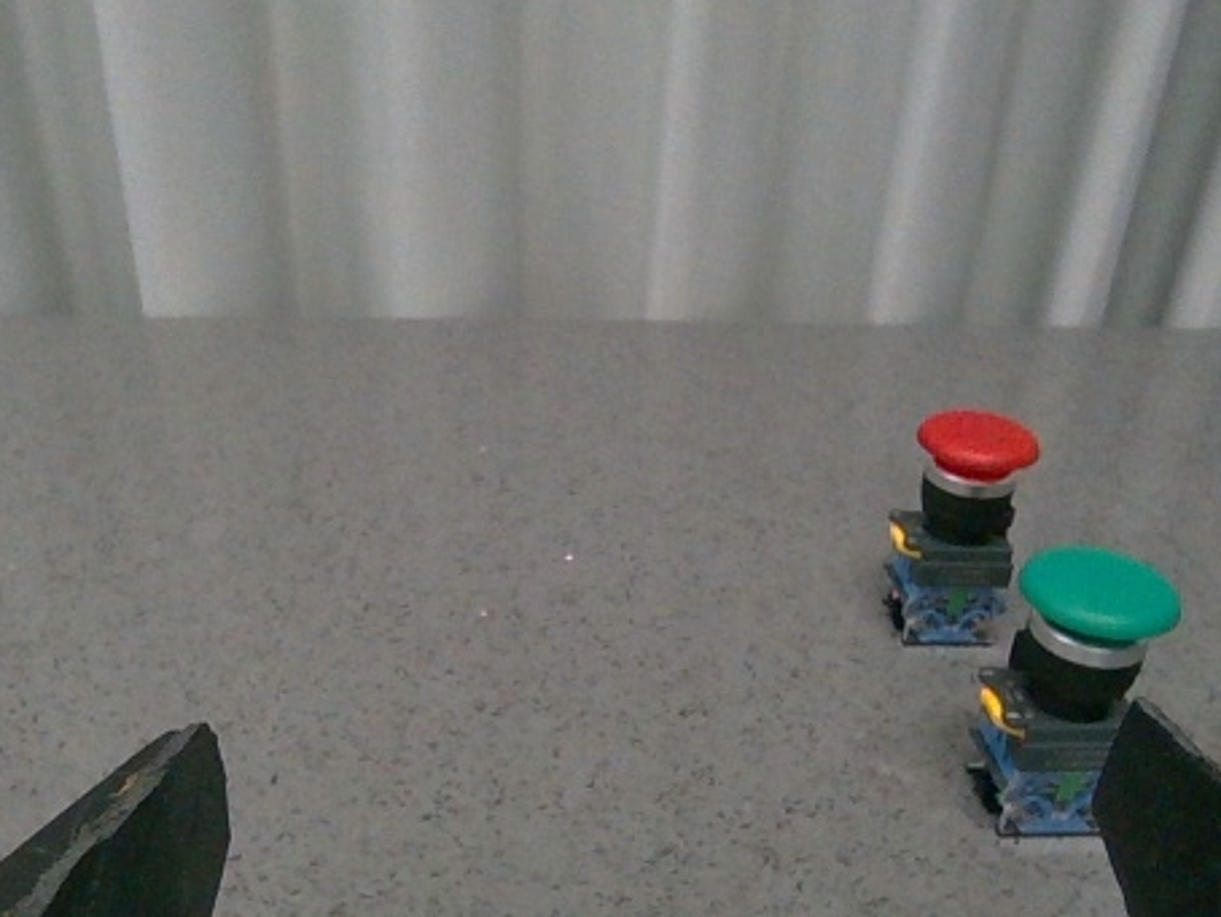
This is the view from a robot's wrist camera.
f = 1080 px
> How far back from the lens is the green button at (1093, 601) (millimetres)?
Maybe 268 mm.
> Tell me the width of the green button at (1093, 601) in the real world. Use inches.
1.5 in
